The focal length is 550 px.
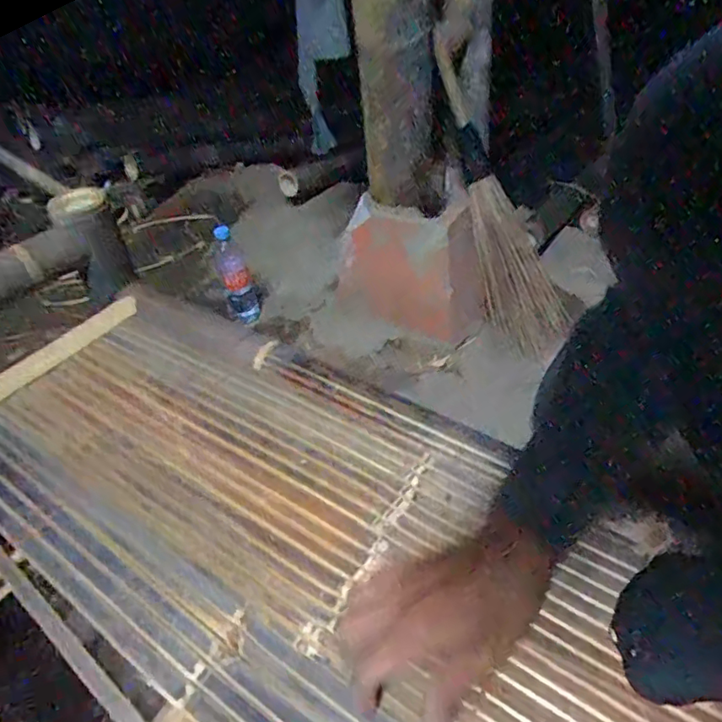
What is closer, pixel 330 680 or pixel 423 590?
pixel 423 590

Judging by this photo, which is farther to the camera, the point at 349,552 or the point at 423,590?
the point at 349,552

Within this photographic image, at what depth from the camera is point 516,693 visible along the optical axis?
1.373 ft

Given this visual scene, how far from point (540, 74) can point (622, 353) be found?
826 millimetres

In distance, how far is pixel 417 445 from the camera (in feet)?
1.917

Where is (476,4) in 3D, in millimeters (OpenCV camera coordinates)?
(214, -663, 1032)

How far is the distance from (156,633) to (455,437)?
331 millimetres

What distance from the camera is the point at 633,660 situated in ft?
1.392

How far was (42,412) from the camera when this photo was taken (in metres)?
0.662

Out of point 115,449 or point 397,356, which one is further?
point 397,356

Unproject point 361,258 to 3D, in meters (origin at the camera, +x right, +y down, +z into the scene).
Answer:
(0.001, -0.221, 1.198)

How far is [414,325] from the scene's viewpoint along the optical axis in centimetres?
122.7

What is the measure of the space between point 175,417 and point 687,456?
51.7 centimetres

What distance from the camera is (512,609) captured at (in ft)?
1.210

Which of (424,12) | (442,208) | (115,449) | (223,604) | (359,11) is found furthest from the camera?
(442,208)

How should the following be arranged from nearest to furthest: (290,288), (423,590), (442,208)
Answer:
1. (423,590)
2. (442,208)
3. (290,288)

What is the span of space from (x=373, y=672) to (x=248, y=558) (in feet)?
0.591

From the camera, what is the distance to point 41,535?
0.541m

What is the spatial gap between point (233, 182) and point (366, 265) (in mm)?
565

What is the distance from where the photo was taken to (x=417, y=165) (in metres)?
1.082

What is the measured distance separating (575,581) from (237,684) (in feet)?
0.954

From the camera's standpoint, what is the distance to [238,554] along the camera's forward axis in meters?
0.510

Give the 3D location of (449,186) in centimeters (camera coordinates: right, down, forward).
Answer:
(18.0, -35.5, 113.1)
